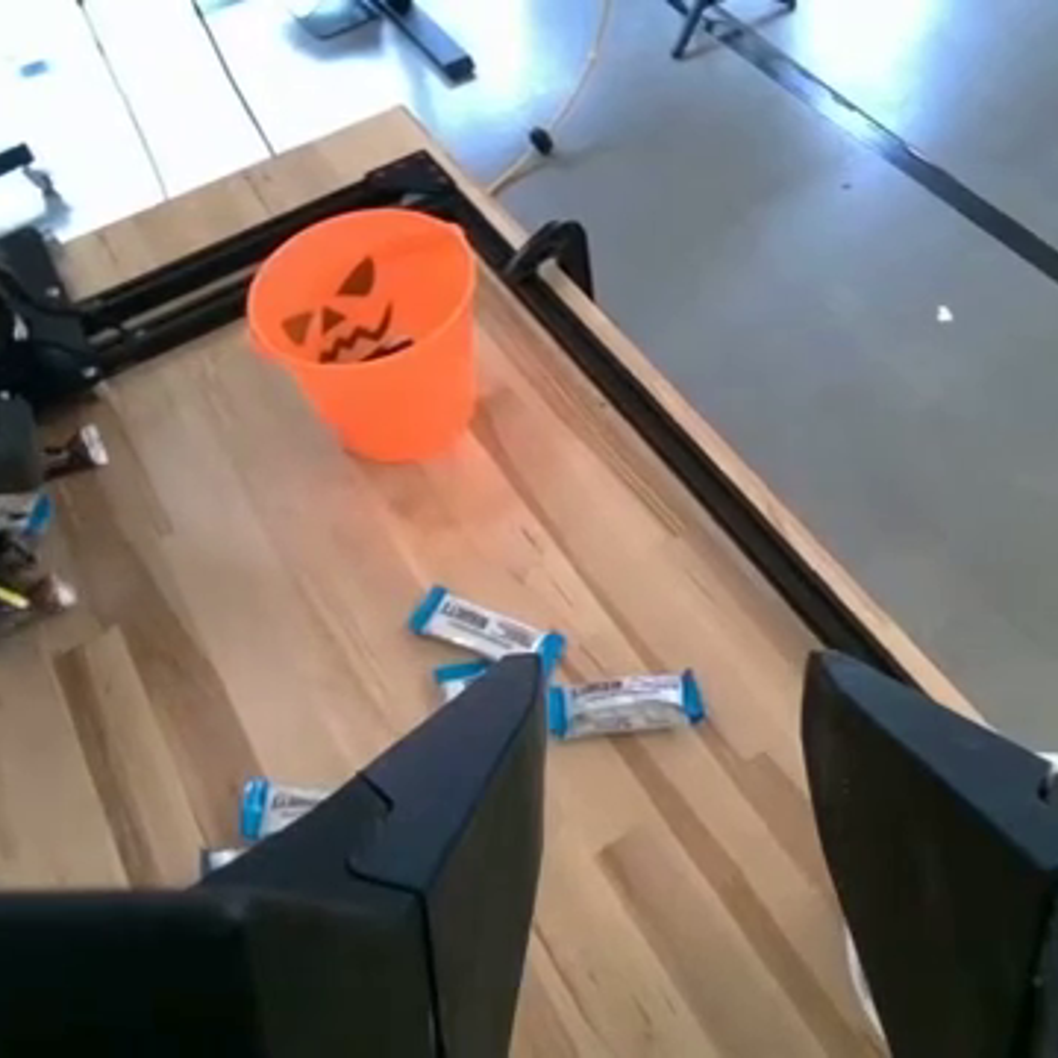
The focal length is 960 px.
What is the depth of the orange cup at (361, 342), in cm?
66.3
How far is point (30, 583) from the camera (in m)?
0.61
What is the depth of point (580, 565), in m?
0.62
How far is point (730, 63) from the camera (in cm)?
245.6
